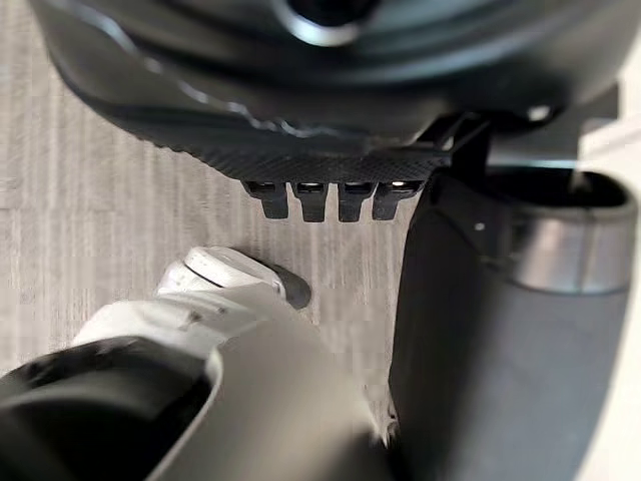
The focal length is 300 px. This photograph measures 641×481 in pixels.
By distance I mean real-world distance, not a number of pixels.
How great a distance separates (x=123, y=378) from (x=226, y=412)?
0.99 inches

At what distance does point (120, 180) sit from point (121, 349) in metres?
0.57

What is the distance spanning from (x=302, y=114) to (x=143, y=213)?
0.59m

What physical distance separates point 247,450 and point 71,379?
4.2cm

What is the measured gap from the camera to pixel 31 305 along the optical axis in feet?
1.64

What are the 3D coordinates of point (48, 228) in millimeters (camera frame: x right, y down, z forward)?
(-482, -47, 497)

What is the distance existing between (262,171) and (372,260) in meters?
0.57

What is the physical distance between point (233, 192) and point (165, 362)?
53.2 cm

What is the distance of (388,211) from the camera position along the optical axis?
13.3cm

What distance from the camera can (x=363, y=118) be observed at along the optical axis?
49mm

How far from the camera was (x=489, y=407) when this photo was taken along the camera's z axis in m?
0.05

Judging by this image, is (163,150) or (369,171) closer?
(369,171)

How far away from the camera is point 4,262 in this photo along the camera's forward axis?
48.8 cm

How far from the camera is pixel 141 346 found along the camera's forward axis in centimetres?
8.7

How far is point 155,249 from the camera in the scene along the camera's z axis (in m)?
0.53

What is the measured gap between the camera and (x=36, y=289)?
1.640 ft

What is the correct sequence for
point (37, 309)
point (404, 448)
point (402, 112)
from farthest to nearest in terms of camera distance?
point (37, 309) → point (404, 448) → point (402, 112)

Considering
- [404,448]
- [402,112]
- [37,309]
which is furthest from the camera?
[37,309]

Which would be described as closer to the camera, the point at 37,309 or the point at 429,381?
the point at 429,381

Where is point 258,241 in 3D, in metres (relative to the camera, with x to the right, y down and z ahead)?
(-0.147, -0.030, 0.577)

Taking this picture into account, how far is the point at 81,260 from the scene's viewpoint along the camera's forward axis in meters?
0.51

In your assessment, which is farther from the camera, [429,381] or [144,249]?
[144,249]

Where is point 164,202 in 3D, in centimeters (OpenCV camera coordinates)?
(-30.9, -9.8, 54.1)
